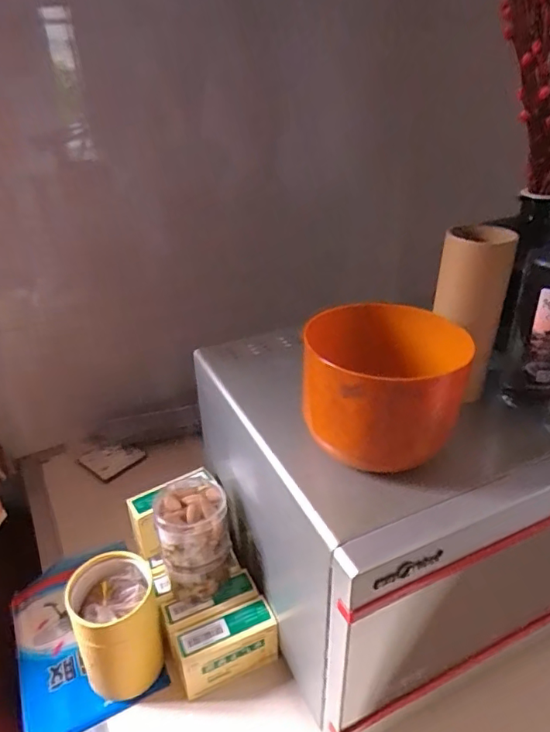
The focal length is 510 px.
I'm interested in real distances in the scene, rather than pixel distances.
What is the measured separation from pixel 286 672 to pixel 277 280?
635mm

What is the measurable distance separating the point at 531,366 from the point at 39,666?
2.004ft

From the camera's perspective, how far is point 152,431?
89.1 centimetres

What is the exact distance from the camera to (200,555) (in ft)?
1.73

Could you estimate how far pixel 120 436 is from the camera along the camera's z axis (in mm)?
857

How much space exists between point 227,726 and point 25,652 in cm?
25.0

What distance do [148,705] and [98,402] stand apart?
0.98m

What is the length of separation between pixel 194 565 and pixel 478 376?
347 millimetres

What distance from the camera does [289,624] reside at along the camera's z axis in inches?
21.39

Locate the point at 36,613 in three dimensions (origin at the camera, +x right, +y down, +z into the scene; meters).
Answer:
(-0.293, 0.305, 0.624)

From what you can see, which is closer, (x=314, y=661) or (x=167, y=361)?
(x=314, y=661)

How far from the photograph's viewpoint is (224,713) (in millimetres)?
530

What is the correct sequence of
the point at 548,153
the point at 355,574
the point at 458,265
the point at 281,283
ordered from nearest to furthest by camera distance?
the point at 355,574
the point at 458,265
the point at 548,153
the point at 281,283

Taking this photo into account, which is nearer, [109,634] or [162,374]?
[109,634]

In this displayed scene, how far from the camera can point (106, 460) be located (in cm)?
85.7

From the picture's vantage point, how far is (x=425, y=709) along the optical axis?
0.51 m

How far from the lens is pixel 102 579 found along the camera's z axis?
1.755 ft

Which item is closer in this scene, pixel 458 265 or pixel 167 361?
pixel 458 265

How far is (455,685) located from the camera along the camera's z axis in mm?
530

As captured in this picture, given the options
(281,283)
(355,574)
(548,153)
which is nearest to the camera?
(355,574)

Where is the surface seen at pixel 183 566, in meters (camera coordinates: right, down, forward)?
(-0.096, 0.211, 0.533)

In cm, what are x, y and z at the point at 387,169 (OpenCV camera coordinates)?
(18.2, -31.7, 81.9)

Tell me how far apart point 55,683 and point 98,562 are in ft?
0.49
